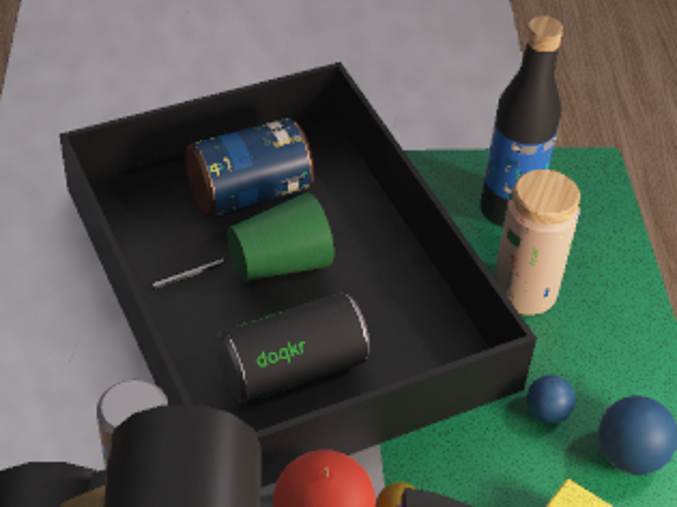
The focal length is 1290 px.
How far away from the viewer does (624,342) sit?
1.199 m

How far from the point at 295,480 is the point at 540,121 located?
1.365 feet

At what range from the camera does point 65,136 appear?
1.244 meters

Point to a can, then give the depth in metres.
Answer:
[250, 166], 1.240 metres

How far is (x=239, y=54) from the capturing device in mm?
1458

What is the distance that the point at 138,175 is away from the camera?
1315 millimetres

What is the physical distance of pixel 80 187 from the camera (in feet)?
3.997

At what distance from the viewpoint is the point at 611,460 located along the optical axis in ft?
3.542

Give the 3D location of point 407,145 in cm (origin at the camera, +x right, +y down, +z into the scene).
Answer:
(7.4, -11.6, 136.9)

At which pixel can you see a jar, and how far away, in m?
(536, 239), 1.134 m

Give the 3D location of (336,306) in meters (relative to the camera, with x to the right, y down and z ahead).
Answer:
(-0.002, 0.046, 1.124)

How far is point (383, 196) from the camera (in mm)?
1311

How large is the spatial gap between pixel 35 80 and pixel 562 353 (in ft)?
2.124

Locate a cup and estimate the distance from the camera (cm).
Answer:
(282, 239), 118.1 cm

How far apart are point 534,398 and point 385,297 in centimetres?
18.5

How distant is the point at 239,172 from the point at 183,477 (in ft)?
1.727

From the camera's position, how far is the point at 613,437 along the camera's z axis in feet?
3.502

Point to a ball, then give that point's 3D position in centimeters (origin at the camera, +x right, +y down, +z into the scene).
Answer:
(551,398), at (18.3, 12.5, 110.4)
